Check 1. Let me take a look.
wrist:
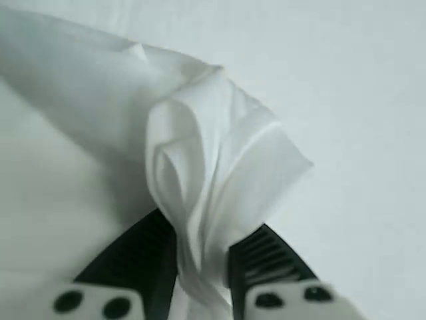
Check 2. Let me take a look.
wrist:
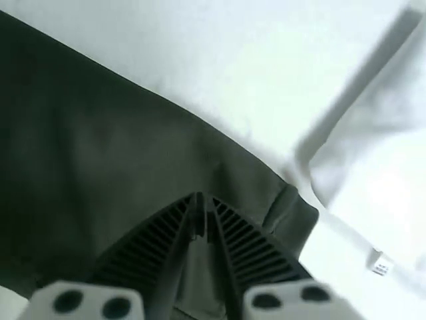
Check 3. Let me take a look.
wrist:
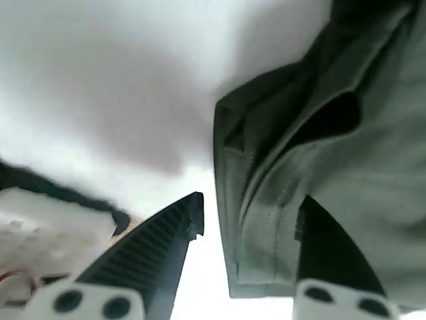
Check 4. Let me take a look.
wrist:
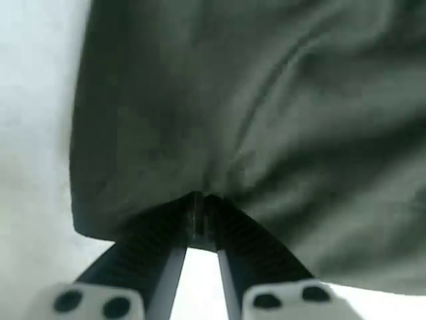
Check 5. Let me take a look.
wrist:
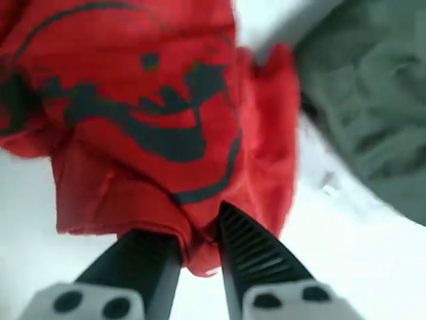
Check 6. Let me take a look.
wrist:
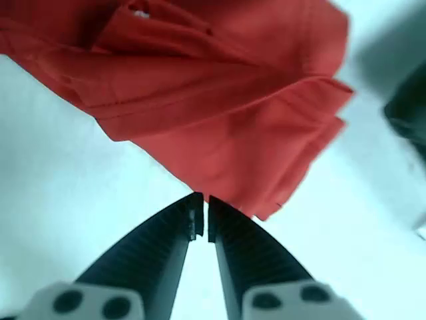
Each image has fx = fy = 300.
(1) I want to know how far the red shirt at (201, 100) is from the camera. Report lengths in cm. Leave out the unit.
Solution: 15.6
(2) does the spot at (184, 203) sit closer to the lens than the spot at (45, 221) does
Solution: Yep
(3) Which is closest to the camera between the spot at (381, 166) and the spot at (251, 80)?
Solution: spot at (251, 80)
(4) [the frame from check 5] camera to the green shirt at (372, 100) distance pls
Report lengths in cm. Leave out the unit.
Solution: 21.9
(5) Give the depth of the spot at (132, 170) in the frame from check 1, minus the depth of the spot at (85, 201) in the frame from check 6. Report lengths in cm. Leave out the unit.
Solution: -5.5
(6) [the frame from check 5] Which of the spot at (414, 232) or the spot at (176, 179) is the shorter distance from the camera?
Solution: spot at (176, 179)
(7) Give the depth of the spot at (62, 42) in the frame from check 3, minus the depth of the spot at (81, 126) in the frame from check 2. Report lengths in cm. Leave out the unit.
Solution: -7.2
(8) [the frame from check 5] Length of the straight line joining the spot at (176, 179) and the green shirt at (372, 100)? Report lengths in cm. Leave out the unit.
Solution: 17.3
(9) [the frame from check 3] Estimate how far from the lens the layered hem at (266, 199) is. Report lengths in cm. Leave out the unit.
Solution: 13.7
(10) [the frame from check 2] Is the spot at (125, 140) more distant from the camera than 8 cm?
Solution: Yep
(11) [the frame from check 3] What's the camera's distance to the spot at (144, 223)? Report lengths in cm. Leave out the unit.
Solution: 10.9
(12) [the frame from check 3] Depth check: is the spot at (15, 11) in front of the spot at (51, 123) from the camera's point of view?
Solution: Yep
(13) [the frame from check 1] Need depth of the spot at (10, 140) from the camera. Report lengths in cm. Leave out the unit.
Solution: 12.1
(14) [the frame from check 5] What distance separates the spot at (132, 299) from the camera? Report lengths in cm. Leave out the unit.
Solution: 7.2
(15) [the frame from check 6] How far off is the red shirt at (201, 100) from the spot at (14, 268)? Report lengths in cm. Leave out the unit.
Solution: 17.9
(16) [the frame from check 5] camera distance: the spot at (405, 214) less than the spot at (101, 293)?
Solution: Nope
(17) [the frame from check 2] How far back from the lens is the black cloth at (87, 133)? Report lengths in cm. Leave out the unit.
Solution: 19.2
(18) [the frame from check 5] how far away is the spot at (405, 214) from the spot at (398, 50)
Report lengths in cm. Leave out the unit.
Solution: 12.2
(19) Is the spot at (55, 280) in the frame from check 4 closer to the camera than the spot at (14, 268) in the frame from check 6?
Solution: Yep
